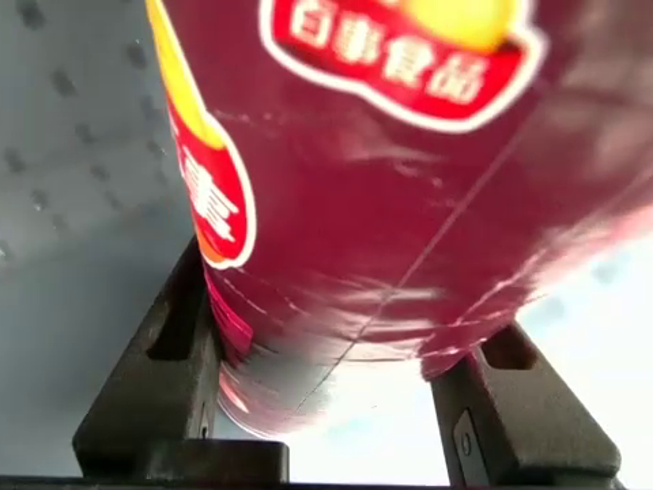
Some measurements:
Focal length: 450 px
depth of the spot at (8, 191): 5.8 inches
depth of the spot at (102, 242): 7.0 inches
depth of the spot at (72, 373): 6.3 inches
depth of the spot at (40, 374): 6.2 inches
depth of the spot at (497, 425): 3.0 inches
